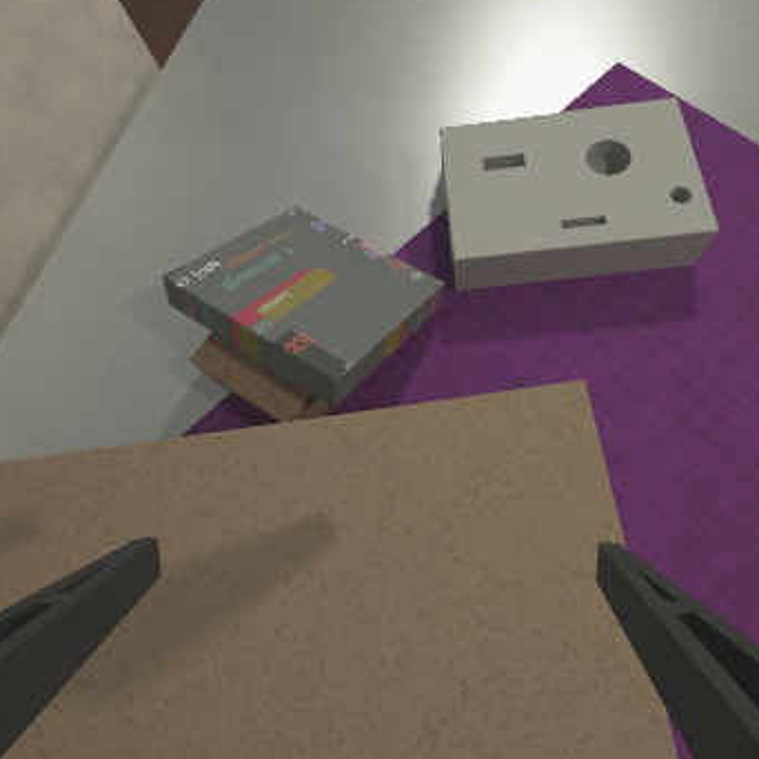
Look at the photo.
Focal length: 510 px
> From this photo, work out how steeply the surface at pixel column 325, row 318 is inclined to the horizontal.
About 26°
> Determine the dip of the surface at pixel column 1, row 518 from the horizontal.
About 0°
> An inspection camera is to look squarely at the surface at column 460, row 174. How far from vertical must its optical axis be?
About 0°
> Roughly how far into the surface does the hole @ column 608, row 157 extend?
About 0.013 m
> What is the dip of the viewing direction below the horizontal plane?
About 67°
